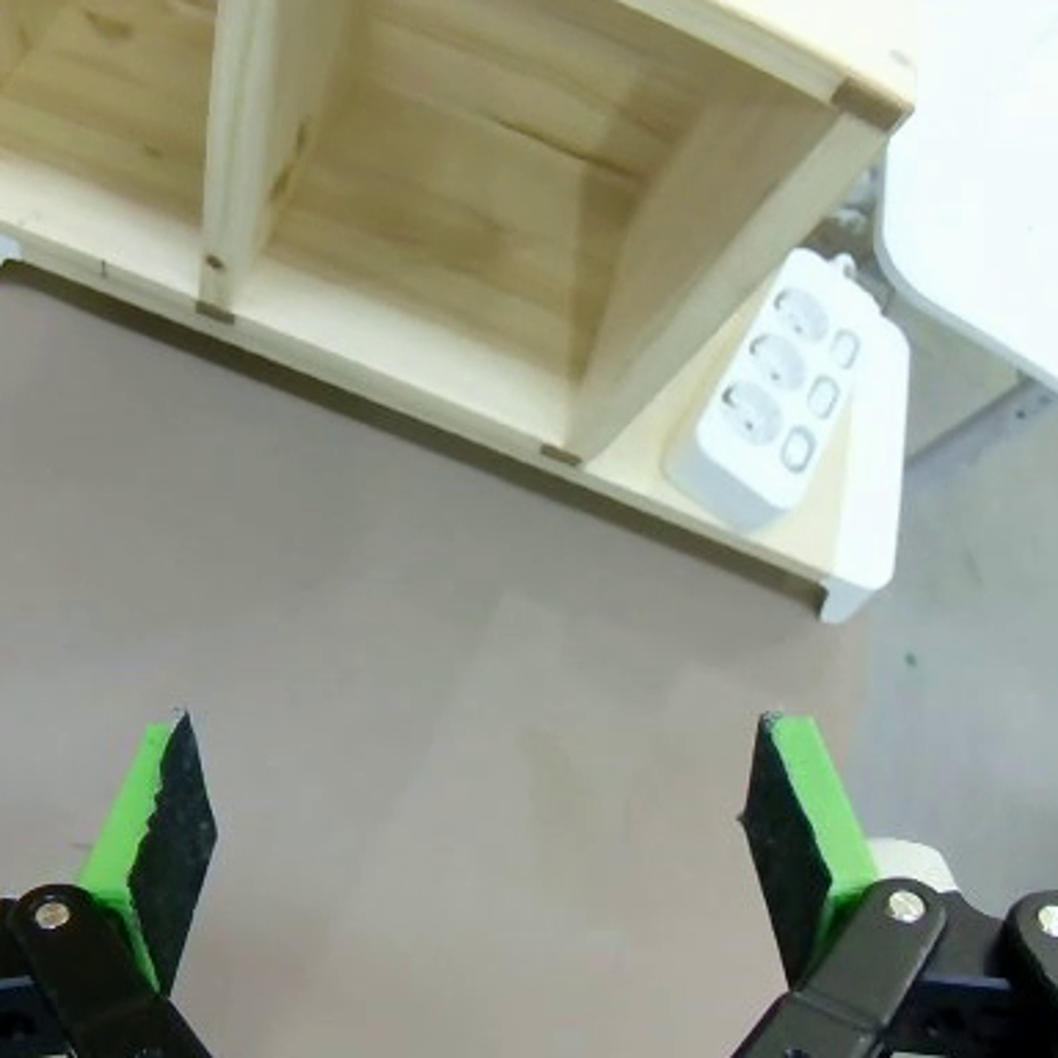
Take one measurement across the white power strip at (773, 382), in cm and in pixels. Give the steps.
True size ≈ 6.8 cm
Endpoints: (734, 358), (837, 422)
Size in the image = √((837 - 734)² + (422 - 358)²) = 121 px
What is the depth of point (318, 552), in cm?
52.1
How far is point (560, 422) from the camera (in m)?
0.512
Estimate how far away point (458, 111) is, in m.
0.561
